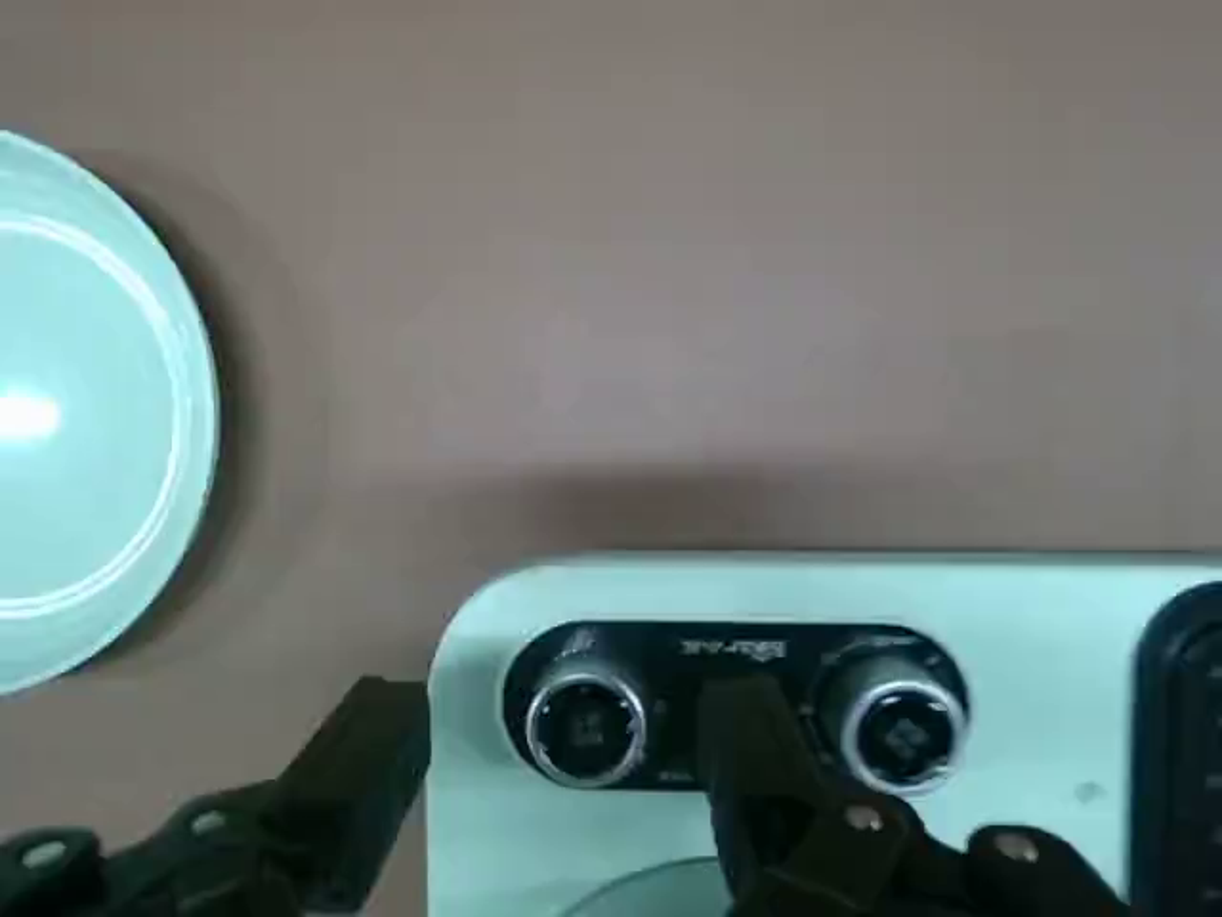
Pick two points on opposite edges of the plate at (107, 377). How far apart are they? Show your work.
True size ≈ 15.9 cm
Opposite edges: (109, 190), (109, 642)
Apparent size = 642 − 190 = 452 px
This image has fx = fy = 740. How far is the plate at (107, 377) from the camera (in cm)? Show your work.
Distance from the camera = focal length × true size / apparent size = 740 × 15.9 / 452 = 26.0 cm
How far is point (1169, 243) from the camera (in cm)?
26.1
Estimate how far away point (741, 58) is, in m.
0.264
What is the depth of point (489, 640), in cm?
21.7
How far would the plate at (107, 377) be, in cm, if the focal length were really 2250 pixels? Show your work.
Distance from the camera = focal length × true size / apparent size = 2250 × 15.9 / 452 = 79.1 cm
